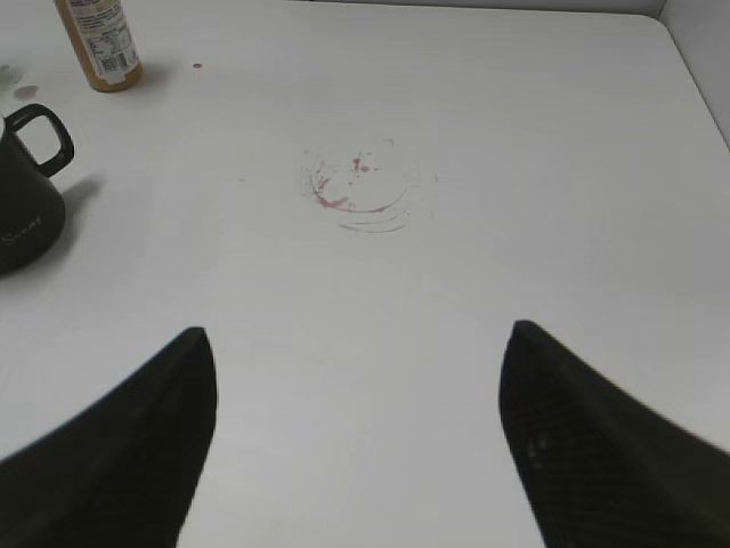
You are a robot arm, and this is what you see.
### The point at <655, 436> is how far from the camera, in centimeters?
7.8 cm

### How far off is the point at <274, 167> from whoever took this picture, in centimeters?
46.7 cm

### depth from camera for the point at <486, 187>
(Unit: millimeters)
453 mm

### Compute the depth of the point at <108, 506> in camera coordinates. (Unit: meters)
0.072 m

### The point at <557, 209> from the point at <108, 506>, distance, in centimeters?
41.4 cm

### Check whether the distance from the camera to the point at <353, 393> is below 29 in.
yep

